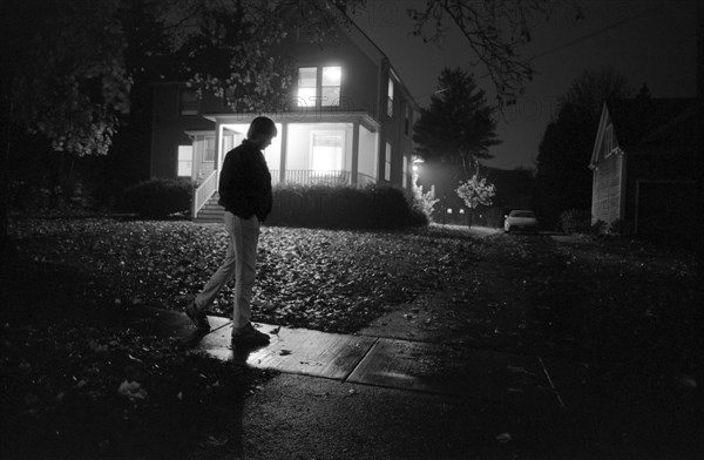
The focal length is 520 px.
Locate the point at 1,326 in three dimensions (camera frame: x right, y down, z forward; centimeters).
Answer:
(-310, 86, 459)

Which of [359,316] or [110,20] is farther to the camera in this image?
[110,20]

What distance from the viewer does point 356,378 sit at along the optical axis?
401 cm

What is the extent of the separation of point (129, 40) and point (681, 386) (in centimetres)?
2230

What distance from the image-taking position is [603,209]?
2717 centimetres

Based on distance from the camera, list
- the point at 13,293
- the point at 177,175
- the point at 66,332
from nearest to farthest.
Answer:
1. the point at 66,332
2. the point at 13,293
3. the point at 177,175

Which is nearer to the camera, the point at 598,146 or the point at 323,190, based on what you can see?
the point at 323,190

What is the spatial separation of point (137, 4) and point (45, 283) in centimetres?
577

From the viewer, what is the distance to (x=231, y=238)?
188 inches

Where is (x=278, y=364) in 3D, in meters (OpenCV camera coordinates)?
(-0.61, 1.11, 4.29)

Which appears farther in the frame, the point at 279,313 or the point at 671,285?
the point at 671,285

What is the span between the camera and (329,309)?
256 inches

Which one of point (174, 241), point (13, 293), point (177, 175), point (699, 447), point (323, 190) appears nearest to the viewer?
point (699, 447)

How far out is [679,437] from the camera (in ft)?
10.2

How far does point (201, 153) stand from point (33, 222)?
11.8 m

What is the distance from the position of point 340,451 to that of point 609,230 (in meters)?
23.4

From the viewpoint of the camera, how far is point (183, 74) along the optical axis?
1162 inches

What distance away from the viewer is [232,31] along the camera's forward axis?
33.5 ft

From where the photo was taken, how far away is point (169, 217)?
2166 centimetres

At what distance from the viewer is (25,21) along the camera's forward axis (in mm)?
6742

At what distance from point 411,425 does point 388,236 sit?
12799mm

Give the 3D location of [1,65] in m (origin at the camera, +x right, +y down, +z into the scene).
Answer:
(-4.58, -2.16, 6.79)

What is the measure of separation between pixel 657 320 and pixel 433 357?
334cm
